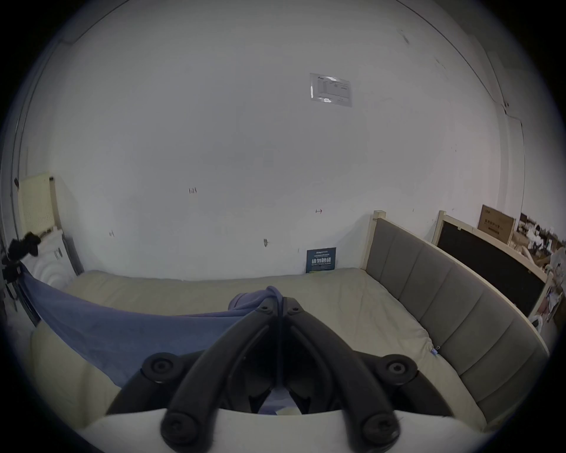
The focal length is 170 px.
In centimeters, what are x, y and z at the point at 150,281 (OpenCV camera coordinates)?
(-74.6, 30.9, 72.0)

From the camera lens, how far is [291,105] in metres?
0.64

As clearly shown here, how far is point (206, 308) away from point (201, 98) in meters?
0.92

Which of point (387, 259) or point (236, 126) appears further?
point (387, 259)

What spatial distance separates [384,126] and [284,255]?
92.5 centimetres

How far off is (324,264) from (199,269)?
69.7cm

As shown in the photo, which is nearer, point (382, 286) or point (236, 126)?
point (236, 126)

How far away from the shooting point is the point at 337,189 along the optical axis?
31.66 inches

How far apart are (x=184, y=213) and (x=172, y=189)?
129mm

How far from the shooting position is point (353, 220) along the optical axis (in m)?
0.88

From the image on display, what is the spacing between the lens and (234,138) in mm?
651

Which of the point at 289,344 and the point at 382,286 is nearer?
the point at 289,344

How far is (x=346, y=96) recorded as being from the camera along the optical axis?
0.64m

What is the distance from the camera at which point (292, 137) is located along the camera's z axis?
69.0 centimetres

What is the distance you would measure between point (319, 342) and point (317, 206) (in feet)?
2.58

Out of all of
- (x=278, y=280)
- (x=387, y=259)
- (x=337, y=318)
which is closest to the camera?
(x=337, y=318)

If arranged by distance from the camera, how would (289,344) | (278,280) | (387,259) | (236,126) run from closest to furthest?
(289,344)
(236,126)
(387,259)
(278,280)

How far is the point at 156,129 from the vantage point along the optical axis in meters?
0.56

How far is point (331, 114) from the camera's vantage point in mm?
674

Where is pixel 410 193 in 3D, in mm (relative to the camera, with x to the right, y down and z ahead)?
(841, -222, 891)

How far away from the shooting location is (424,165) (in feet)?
2.76

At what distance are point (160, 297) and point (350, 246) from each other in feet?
3.47

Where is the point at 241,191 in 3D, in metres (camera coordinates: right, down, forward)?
(-0.188, -0.159, 0.735)
